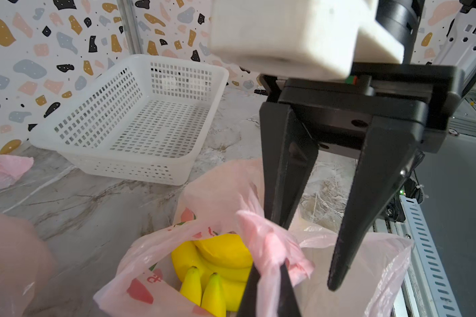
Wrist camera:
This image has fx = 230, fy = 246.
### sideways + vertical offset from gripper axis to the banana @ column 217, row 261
left 6.9cm, down 18.0cm

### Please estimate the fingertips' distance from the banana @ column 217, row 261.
23.6cm

